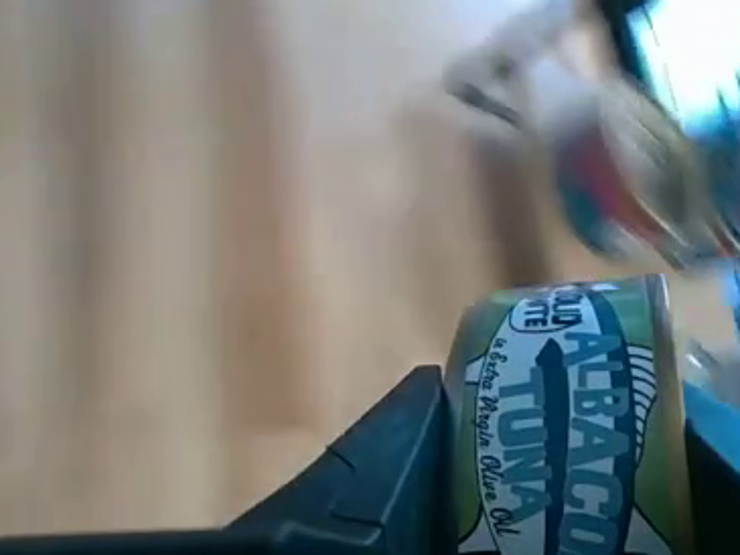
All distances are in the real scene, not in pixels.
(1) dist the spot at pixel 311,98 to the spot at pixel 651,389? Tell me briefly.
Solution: roughly 25.4 cm
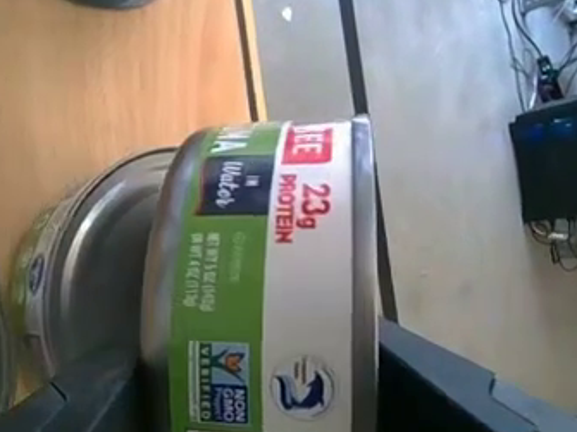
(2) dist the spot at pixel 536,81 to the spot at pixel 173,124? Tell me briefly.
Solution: roughly 295.0 cm
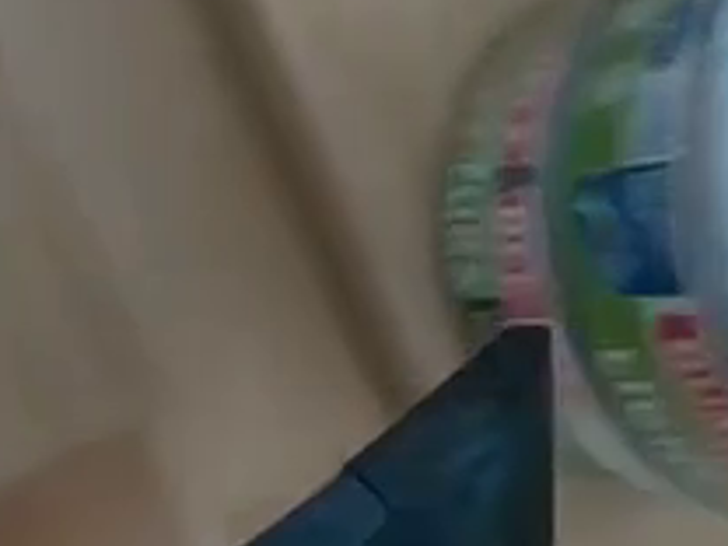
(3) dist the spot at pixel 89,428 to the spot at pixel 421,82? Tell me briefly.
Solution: roughly 7.6 cm
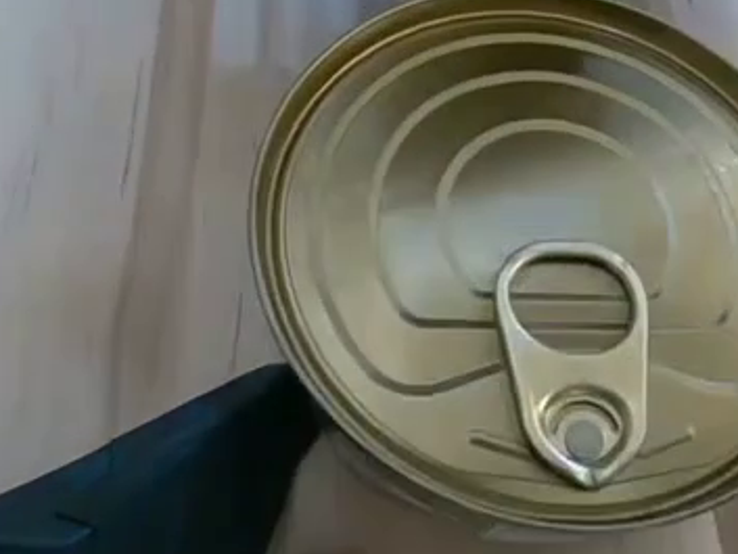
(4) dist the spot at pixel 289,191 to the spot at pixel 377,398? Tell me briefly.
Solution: roughly 2.9 cm
